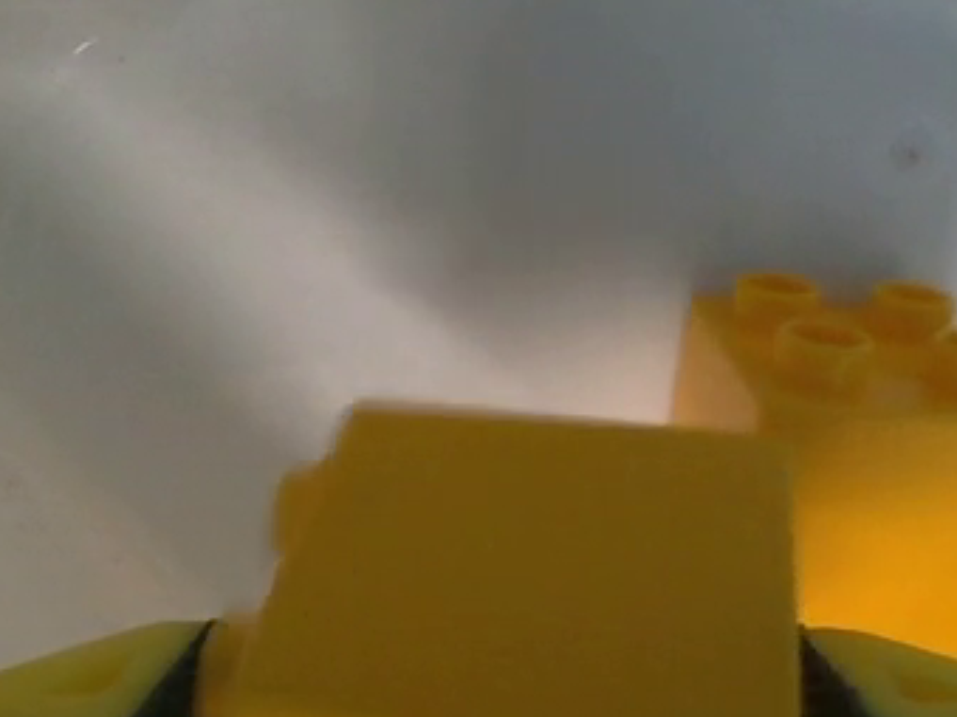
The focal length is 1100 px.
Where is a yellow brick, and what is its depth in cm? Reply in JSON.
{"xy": [532, 647], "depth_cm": 8.1}
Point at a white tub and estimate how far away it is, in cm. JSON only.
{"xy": [151, 26], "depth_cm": 12.1}
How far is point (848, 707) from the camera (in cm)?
7.5
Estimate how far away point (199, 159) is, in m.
0.126
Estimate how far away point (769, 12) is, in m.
0.123
